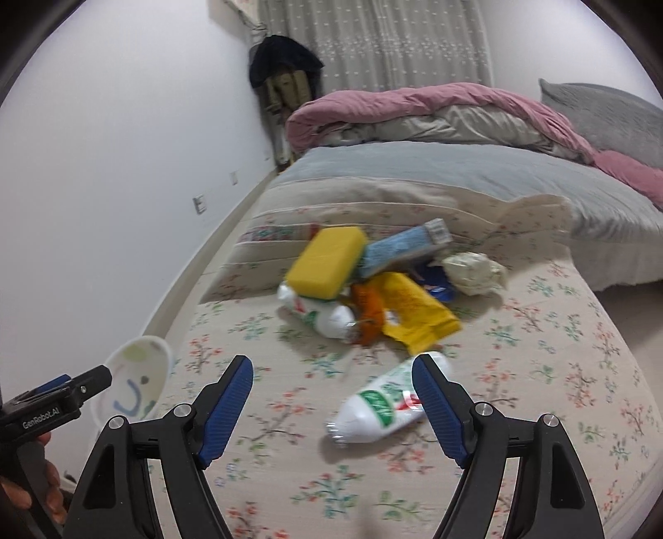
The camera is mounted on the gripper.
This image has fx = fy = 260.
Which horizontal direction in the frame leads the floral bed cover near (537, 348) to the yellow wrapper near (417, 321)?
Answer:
left
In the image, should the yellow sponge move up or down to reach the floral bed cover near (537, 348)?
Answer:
down
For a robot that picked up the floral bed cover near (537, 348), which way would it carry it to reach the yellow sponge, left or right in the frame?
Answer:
left
